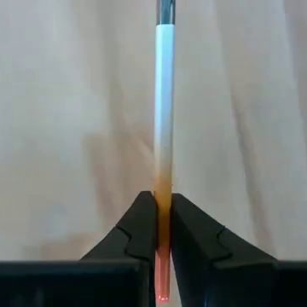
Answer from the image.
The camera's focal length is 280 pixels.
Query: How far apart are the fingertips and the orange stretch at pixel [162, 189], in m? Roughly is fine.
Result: 0.02m
